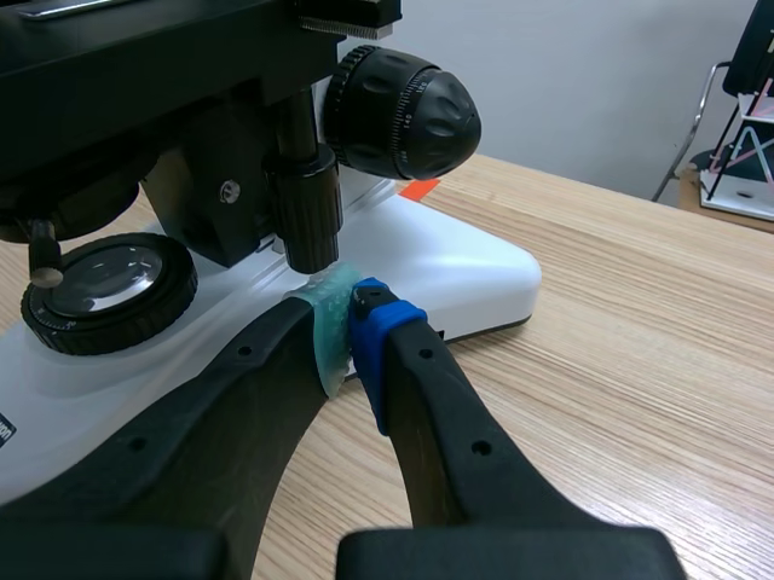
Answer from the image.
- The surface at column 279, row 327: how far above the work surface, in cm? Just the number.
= 14
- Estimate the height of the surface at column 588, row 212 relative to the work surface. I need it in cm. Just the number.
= 0
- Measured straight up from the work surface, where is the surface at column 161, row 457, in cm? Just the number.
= 15
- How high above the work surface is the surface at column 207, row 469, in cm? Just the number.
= 14
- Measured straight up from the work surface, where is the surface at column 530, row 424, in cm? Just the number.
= 0
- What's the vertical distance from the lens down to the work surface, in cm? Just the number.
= 21
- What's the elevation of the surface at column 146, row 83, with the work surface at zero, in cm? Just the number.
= 17
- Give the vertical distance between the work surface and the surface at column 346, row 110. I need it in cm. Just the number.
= 13
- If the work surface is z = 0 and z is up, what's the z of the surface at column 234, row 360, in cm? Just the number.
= 14
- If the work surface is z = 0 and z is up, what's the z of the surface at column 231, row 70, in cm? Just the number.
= 17
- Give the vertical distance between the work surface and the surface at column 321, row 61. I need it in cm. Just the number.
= 17
